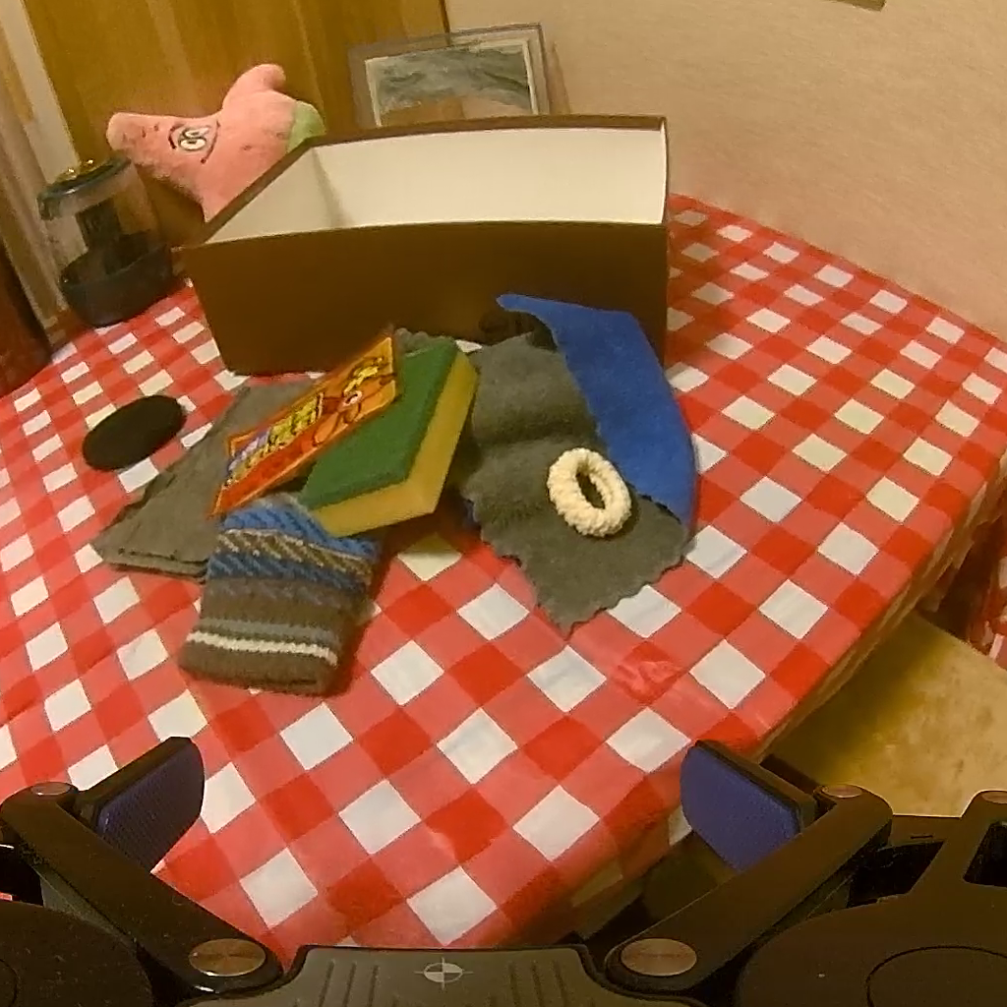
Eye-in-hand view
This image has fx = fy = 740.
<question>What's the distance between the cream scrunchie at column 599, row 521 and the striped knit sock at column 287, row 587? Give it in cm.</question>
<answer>About 16.3 cm, straight-line.</answer>
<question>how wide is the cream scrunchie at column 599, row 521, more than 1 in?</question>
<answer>Yep.</answer>
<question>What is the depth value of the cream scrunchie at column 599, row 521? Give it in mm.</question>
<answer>I'd estimate 374 mm.</answer>
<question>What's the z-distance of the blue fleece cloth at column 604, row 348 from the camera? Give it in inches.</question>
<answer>Depth: 15.9 in.</answer>
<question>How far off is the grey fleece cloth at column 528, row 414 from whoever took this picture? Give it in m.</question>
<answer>The camera is 0.404 m from the grey fleece cloth at column 528, row 414.</answer>
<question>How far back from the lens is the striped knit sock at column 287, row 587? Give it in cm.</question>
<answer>Roughly 37.1 cm.</answer>
